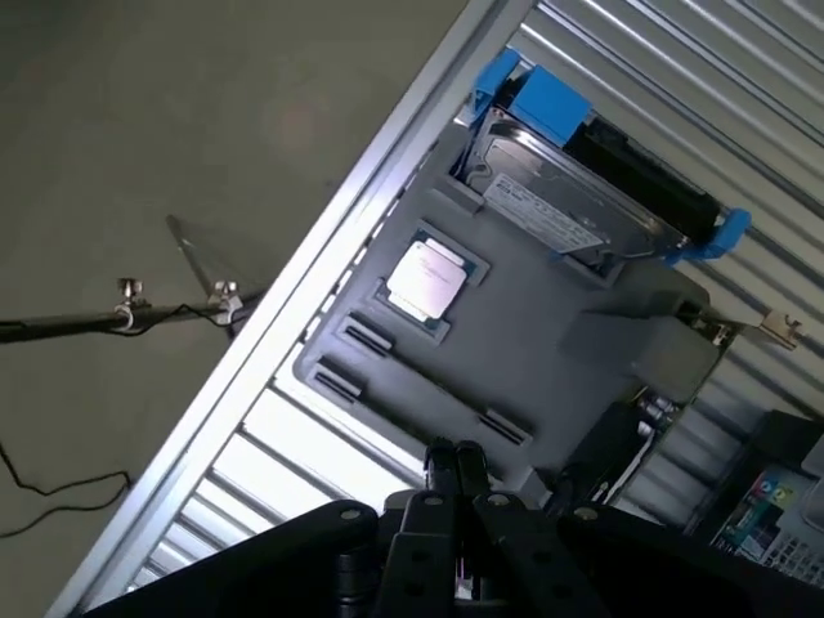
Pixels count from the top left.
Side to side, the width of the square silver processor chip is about 42 millimeters.
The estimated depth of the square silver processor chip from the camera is 328 millimeters.
